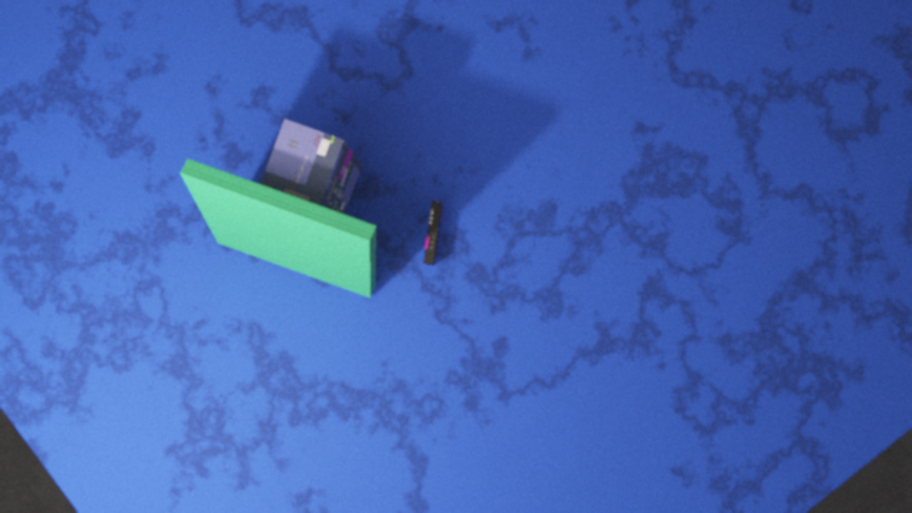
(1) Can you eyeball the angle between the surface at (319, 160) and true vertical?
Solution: 90°
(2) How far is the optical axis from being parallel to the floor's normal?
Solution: 3°
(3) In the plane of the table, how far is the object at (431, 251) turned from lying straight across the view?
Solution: 82°
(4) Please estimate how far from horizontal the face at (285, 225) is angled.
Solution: 72°
